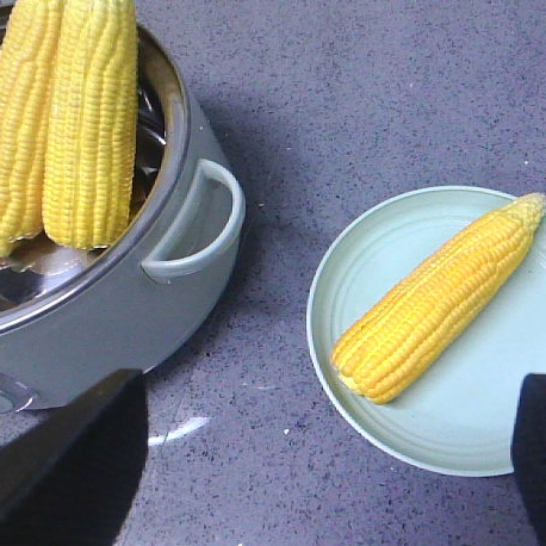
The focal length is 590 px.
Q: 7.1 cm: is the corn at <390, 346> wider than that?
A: No
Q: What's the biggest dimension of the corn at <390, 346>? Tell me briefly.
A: About 17.8 cm, I think.
